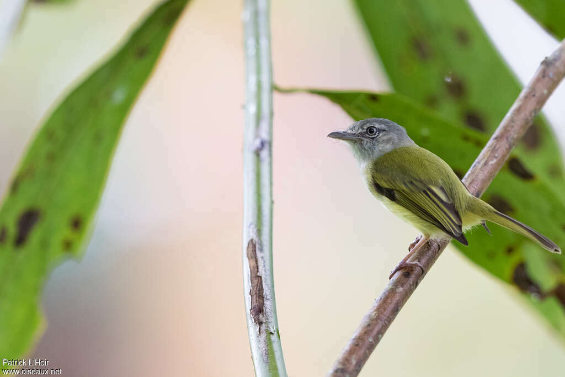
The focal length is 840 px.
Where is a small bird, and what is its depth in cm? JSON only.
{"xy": [421, 185], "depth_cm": 35.6}
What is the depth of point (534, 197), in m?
0.352
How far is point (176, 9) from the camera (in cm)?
42.5
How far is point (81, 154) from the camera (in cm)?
41.0
